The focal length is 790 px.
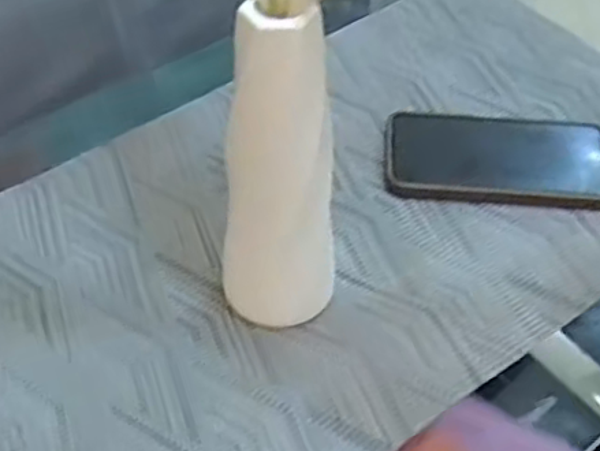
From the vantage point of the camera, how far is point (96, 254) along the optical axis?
20.96 inches

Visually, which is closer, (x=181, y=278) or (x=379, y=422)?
(x=379, y=422)

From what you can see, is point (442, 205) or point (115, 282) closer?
point (115, 282)

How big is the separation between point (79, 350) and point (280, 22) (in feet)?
0.791

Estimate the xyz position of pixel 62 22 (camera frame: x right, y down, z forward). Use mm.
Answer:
(-238, -203, 783)

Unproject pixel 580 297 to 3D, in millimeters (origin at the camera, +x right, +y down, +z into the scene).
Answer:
(181, 46, 515)

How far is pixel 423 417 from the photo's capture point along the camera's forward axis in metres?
0.441

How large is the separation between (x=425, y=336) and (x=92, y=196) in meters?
0.256

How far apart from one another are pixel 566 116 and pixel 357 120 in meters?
0.167

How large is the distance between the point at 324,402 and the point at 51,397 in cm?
15.8

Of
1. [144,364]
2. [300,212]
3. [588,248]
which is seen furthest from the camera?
[588,248]

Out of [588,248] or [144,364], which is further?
[588,248]

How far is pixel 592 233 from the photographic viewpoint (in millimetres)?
556

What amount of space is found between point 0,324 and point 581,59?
1.655 ft

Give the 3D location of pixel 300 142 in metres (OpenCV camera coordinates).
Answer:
(0.000, -0.042, 0.404)

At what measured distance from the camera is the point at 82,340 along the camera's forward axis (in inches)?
19.11

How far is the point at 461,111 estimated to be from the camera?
24.95 inches

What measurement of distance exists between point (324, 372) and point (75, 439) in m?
0.145

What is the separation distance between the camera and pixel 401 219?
1.849 ft

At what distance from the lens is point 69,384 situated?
46.3cm

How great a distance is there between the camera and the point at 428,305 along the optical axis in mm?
506

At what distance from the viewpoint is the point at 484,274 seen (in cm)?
52.5

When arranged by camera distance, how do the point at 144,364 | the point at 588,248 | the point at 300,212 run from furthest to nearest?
the point at 588,248 > the point at 144,364 > the point at 300,212
